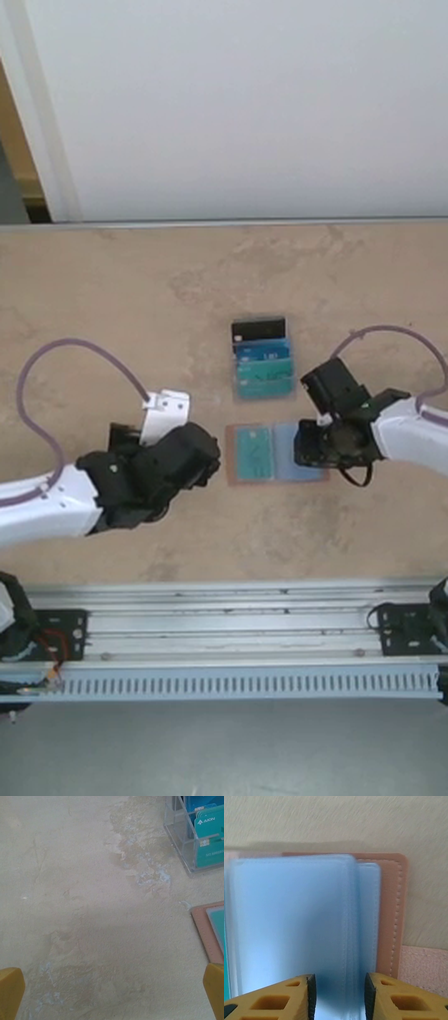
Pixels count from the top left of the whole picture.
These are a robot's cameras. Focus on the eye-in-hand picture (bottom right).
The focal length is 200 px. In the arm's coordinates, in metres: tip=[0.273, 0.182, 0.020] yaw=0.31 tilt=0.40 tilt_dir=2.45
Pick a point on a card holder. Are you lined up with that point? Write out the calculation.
Card holder: at (397, 912)
Going straight down, the gripper lands at: (342, 979)
Error right in the picture ≈ 0.024 m
Error up in the picture ≈ 0.033 m
Picture right, in the arm's axes = (cos(yaw), sin(yaw)) = (cos(0.31), sin(0.31)) = (0.952, 0.305)
Picture up, in the arm's axes = (-sin(yaw), cos(yaw)) = (-0.305, 0.952)
Move = error right × picture right + error up × picture up = 0.024 × (0.952, 0.305) + 0.033 × (-0.305, 0.952) = (0.013, 0.039) m
Target = tip + move = (0.273, 0.182) + (0.013, 0.039) = (0.286, 0.221) m
Distance to move = √(0.013² + 0.039²) = 0.041 m
Lined up (within 0.02 m)? 0.041 ≥ 0.02, so no
